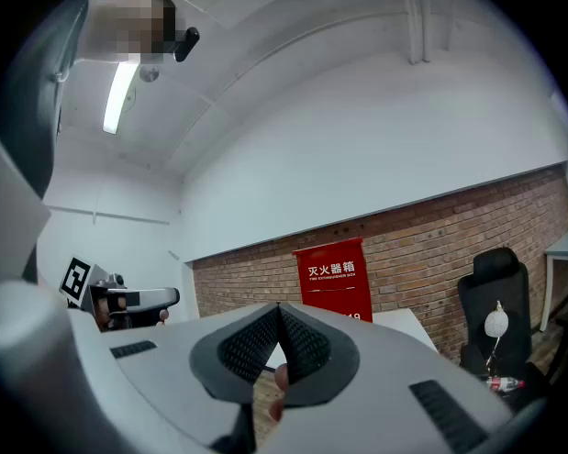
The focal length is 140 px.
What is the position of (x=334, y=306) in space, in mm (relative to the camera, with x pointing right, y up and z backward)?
(249, -392, -605)

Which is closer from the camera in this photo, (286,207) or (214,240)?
(286,207)

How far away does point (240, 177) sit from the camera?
4.819 ft

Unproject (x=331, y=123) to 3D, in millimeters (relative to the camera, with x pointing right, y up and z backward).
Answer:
(409, 890, -997)

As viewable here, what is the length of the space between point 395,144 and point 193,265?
120.04 inches

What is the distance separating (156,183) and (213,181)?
1.317 metres

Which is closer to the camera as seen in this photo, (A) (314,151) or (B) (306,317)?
(B) (306,317)

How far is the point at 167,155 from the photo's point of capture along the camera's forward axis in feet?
5.791

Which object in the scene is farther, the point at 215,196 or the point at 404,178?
the point at 215,196

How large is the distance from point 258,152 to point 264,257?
1110 millimetres

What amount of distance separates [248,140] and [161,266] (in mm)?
2308

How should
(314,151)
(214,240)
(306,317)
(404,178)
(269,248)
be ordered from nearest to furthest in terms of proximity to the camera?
(306,317)
(404,178)
(314,151)
(269,248)
(214,240)

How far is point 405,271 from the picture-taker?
75.9cm

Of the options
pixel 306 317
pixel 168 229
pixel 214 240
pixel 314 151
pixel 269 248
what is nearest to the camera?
pixel 306 317

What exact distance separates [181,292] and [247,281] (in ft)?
4.850

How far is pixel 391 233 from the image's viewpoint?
0.837m

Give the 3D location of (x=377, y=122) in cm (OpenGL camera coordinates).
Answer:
(72.4, 81.1, -80.4)

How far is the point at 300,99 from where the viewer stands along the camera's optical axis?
3.875 feet

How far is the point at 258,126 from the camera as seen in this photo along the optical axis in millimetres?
1444

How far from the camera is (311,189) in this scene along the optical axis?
3.424 feet

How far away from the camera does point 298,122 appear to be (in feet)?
3.816

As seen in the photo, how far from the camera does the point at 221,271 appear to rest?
5.582 ft

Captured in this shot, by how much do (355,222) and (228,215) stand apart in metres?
1.290
